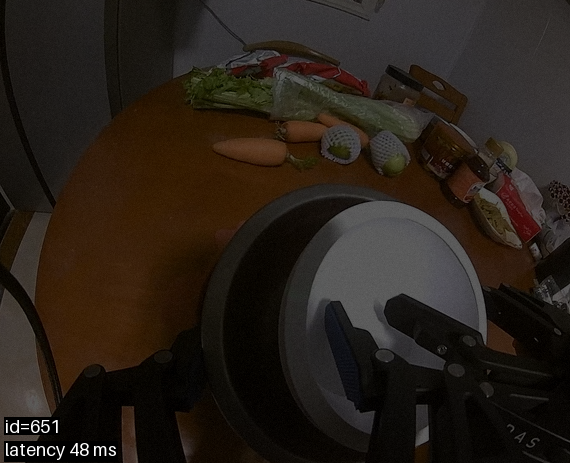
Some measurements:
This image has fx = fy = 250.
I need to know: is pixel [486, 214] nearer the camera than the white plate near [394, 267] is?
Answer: No
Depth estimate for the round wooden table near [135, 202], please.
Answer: About 0.224 meters
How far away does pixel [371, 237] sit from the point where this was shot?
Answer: About 0.116 meters
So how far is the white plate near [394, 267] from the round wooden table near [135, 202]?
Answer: About 0.240 meters
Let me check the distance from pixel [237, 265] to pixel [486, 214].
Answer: About 0.530 meters
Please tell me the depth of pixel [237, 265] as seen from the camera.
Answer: About 0.101 meters
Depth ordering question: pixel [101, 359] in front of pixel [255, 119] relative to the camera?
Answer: Yes
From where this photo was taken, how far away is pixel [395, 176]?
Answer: About 0.384 meters
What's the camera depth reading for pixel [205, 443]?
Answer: About 0.123 meters
